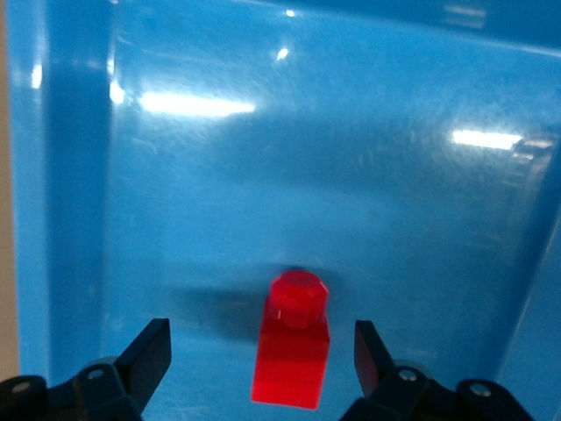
Input: wrist cam says up or down from the gripper axis for the blue tray at (207, 146)?
Output: up
Input: Determine the left-right offset of the red block at (293, 350) from the fingertips. (in millimetres)
Output: 15 to the right
Input: Sideways, where's the blue tray at (207, 146) compared to the fingertips? (in millimetres)
Output: 25 to the left
